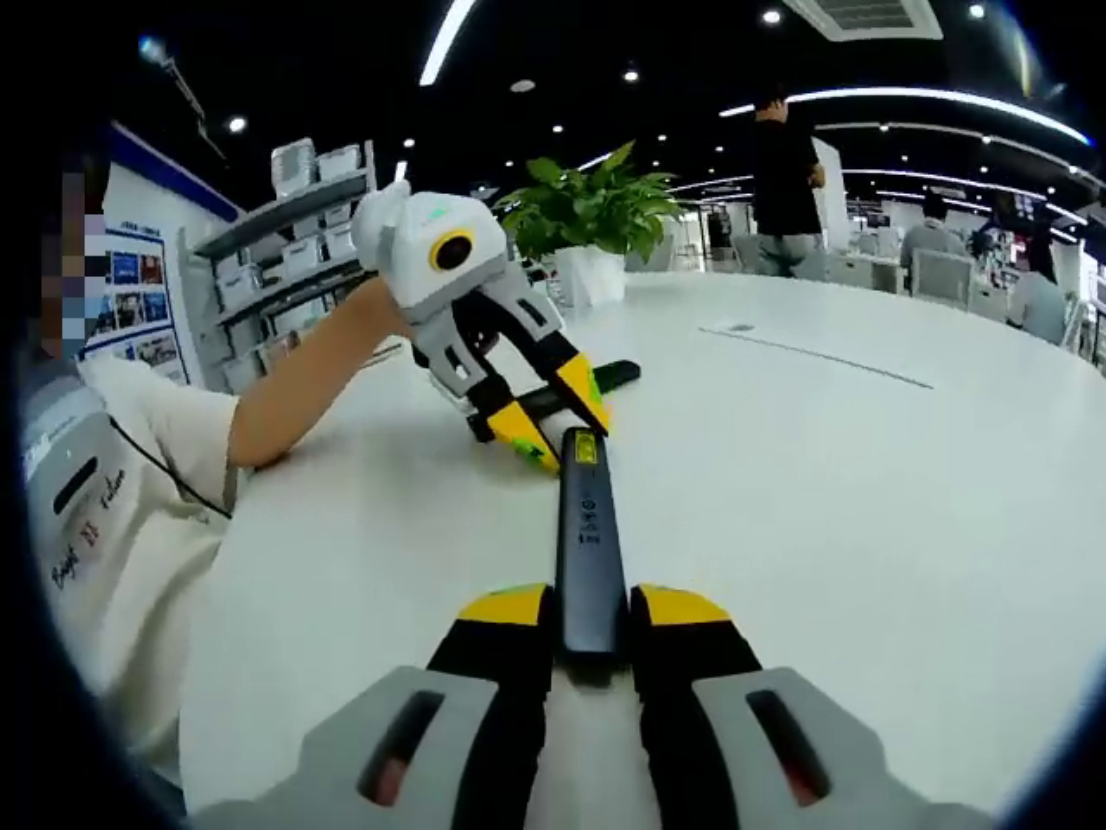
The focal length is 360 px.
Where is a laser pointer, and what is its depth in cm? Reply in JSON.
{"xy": [586, 519], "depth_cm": 14.4}
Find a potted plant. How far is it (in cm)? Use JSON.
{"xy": [597, 217], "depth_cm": 58.2}
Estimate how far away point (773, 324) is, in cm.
42.2
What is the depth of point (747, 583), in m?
0.12
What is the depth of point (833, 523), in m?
0.13
